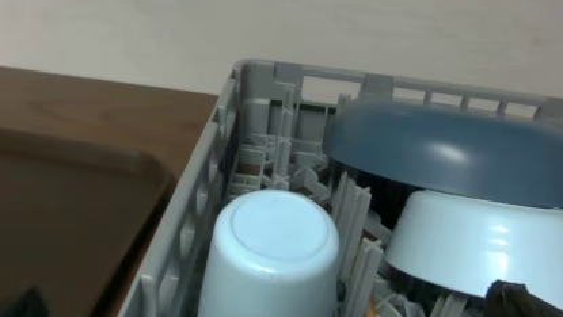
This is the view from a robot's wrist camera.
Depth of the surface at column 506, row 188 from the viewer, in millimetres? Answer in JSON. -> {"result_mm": 274}
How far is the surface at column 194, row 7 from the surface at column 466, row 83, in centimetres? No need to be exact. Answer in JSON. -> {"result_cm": 36}
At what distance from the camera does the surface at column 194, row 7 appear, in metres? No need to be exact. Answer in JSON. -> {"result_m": 0.56}
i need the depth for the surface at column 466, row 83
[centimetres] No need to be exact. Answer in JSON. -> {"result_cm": 58}
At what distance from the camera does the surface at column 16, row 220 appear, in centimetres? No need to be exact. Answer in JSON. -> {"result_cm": 34}
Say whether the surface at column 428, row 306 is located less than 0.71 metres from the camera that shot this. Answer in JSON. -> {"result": true}
